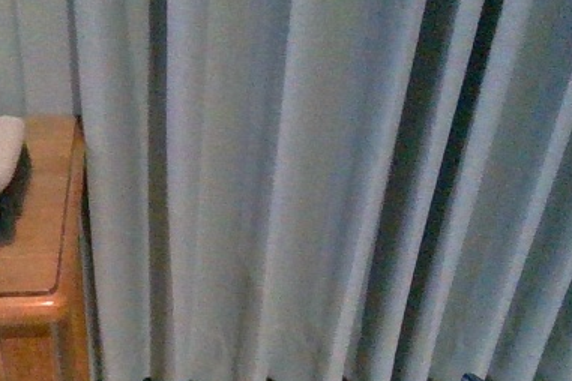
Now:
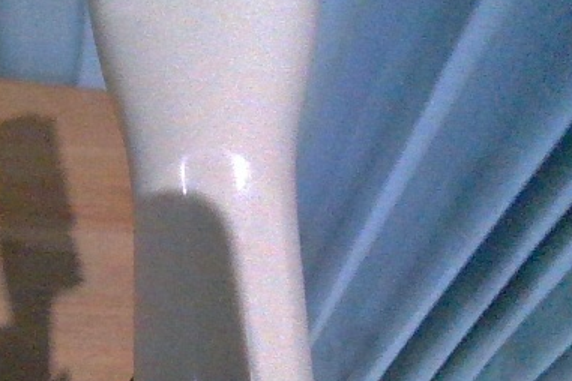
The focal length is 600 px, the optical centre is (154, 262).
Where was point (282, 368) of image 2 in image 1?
moved
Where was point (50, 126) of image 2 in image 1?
hidden
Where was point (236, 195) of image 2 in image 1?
out of view
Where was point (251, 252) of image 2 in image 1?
out of view
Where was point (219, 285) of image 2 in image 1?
out of view
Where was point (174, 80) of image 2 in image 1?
out of view
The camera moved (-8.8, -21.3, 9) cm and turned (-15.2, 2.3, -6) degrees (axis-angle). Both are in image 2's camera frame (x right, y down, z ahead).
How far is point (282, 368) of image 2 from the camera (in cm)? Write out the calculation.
Match in image 1: it moved, so can't triangulate
Depth by eye ≈ 7.2 cm
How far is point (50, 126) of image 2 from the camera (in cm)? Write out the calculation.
Match in image 1: hidden, so can't triangulate
Depth by eye ≈ 54.9 cm
